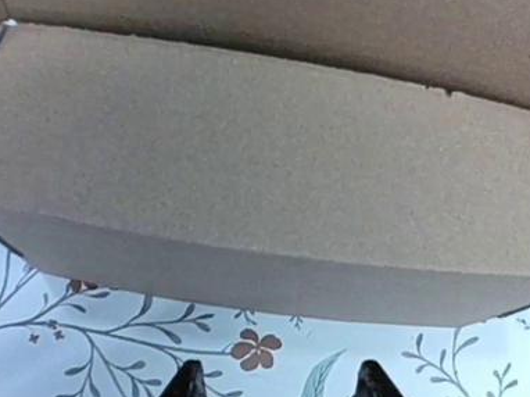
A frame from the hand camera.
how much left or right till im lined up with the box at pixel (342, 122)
Right 14 millimetres
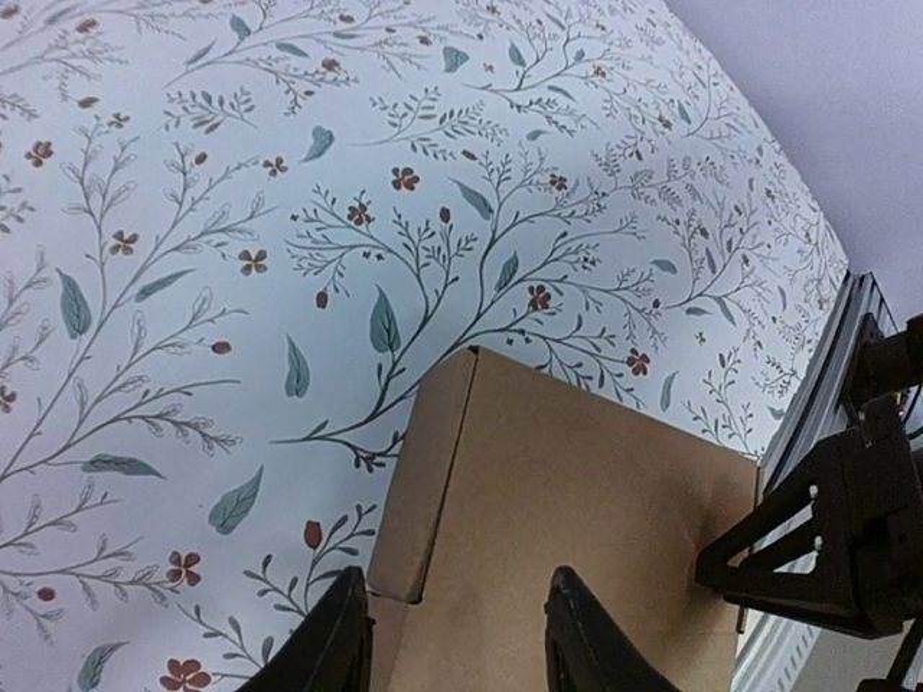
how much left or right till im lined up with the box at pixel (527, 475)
Right 24 millimetres
